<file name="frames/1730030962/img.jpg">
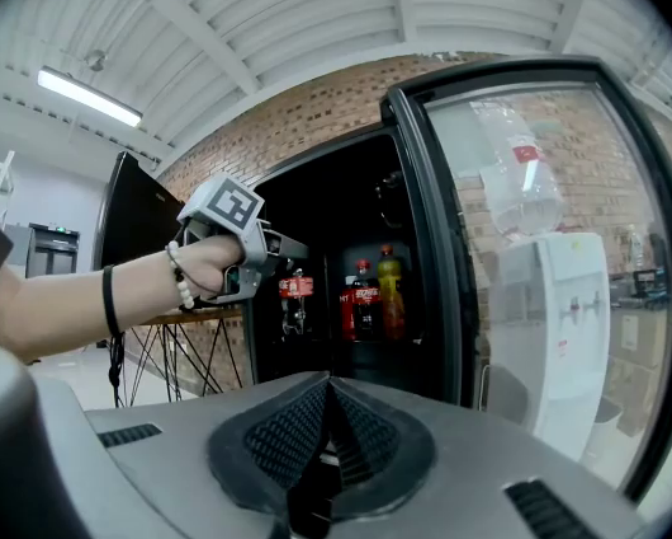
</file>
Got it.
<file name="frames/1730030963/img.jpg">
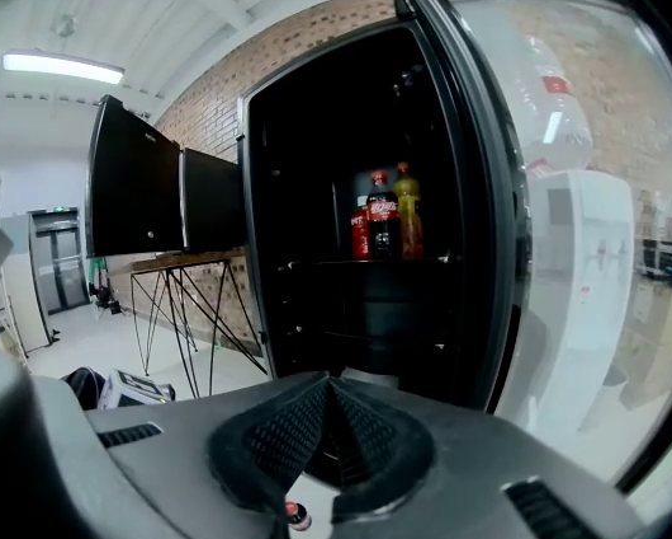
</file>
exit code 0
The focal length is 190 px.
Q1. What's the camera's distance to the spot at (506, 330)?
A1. 13.7 cm

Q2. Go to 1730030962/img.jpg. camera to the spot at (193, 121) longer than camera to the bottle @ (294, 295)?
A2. Yes

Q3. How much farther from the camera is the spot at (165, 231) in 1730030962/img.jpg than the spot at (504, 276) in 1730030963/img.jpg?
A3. 53.2 cm

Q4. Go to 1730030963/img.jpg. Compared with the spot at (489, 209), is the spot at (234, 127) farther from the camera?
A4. Yes

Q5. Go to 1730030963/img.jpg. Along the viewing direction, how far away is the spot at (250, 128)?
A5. 30.9 cm

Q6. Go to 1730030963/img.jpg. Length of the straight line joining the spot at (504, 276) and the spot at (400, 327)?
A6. 48.3 cm

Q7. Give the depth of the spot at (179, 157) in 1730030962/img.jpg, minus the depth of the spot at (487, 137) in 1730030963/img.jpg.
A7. 175.2 cm

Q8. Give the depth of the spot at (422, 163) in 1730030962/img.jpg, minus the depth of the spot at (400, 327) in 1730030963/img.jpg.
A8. -37.2 cm

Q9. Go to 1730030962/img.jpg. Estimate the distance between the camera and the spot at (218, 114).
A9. 162.6 cm

